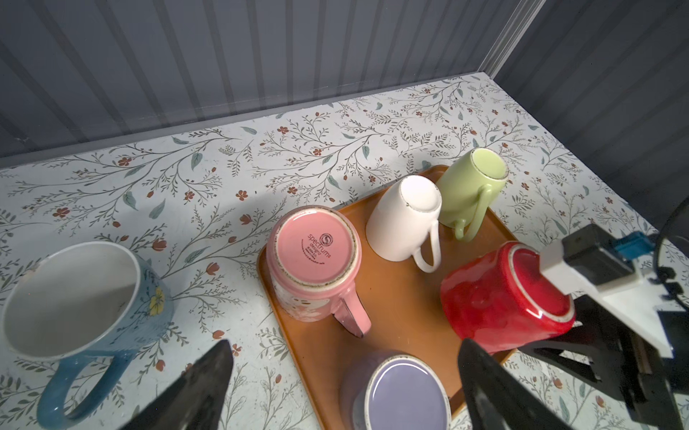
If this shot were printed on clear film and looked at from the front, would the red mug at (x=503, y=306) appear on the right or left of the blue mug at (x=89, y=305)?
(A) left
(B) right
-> (B) right
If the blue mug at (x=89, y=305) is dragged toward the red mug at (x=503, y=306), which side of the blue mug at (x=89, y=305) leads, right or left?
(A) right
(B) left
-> (A) right
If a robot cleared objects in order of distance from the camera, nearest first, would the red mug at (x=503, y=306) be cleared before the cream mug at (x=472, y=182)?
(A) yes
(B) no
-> (A) yes
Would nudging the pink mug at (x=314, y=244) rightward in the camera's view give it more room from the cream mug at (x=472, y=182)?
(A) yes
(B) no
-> (B) no
